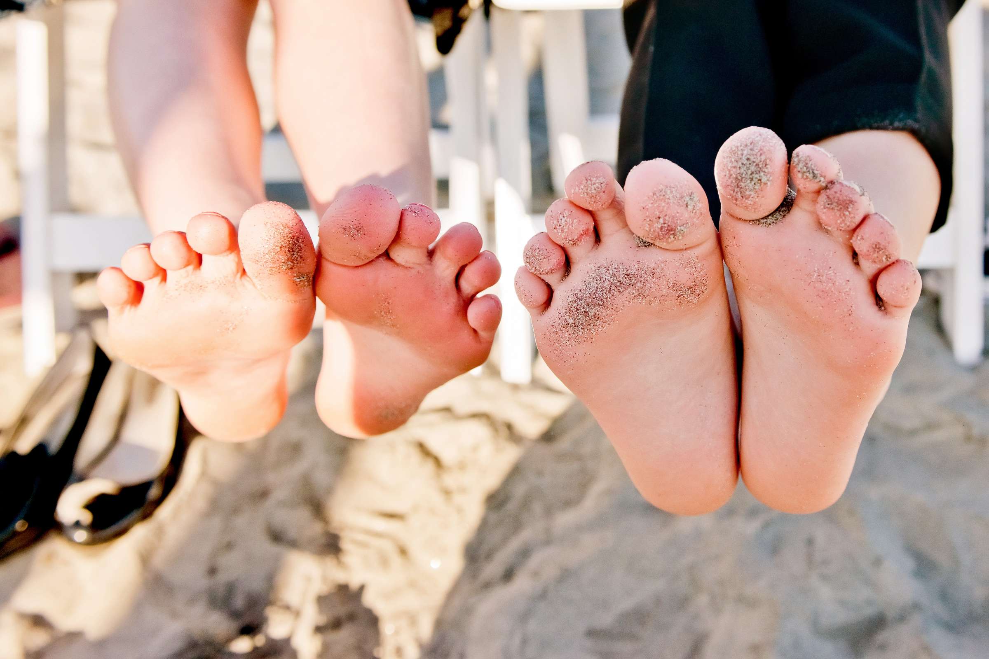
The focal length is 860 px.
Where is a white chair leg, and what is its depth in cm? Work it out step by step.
Pixel: (512, 191)
Endpoints: (508, 13), (514, 380)
Size in the image = sqrt((514 - 508)^2 + (380 - 13)^2) = 367 px
Actual size ≈ 30.4 cm
Distance from the camera = focal length * actual size / size in the image = 860 * 30.4 / 367 = 71.2 cm
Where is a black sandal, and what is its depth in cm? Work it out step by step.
Pixel: (123, 457)
Endpoints: (89, 543), (156, 380)
Size in the image = sqrt((156 - 89)^2 + (543 - 380)^2) = 176 px
Actual size ≈ 12.6 cm
Distance from the camera = focal length * actual size / size in the image = 860 * 12.6 / 176 = 61.6 cm
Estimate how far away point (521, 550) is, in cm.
54.7
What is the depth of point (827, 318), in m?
0.351
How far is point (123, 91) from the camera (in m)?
0.436
